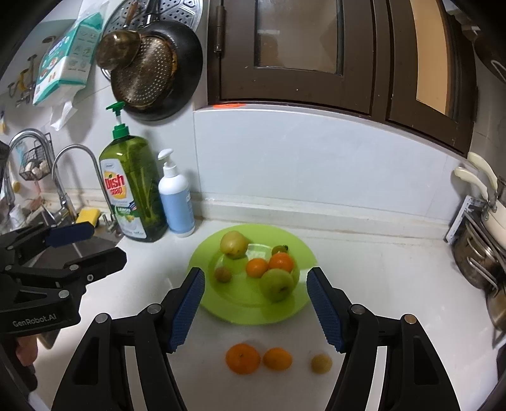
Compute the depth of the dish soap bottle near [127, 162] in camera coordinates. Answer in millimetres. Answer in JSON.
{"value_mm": 276}
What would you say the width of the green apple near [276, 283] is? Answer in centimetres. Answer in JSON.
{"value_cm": 4.9}
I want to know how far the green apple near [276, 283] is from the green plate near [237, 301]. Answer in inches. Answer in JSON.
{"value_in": 2.7}
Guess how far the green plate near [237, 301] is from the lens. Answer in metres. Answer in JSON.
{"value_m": 0.276}
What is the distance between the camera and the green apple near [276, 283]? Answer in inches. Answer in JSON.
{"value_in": 10.3}
